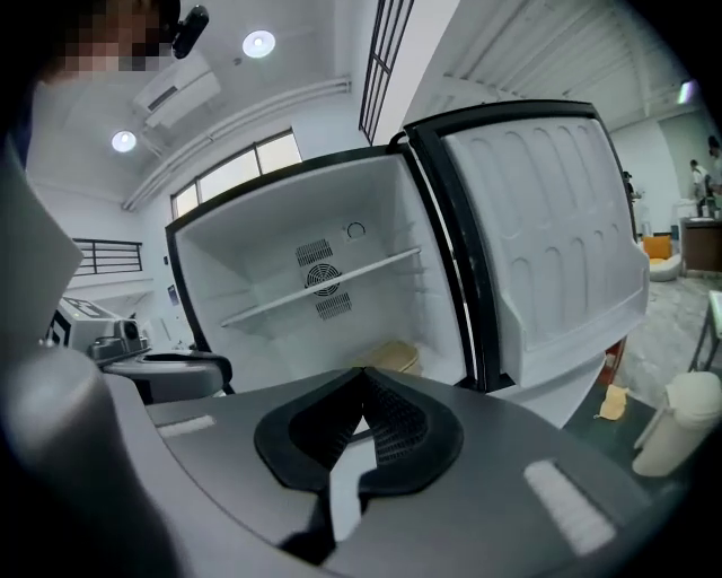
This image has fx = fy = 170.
From where this photo was taken, how far away is the surface at column 485, row 303? (in millimeters)
207 millimetres

From this vantage point, how far off is the container at column 393, row 357? (in millimeters)
357 millimetres

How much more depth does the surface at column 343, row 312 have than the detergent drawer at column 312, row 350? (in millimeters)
Not in view

closer one? the surface at column 485, row 174 / the surface at column 227, row 169
The surface at column 485, row 174

